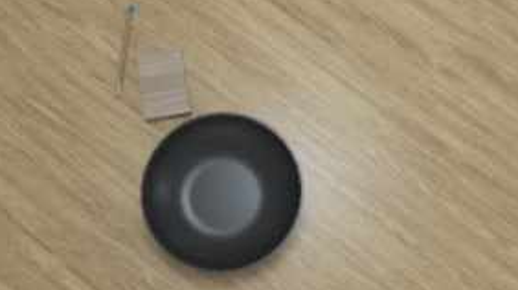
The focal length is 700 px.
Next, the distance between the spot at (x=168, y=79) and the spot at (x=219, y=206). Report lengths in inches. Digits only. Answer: 6
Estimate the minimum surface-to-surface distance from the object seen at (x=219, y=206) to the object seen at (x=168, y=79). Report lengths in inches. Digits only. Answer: 1
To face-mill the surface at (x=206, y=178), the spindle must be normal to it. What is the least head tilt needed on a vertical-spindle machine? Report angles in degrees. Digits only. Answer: 0
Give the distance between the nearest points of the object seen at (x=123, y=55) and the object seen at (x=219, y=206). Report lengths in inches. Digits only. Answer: 3
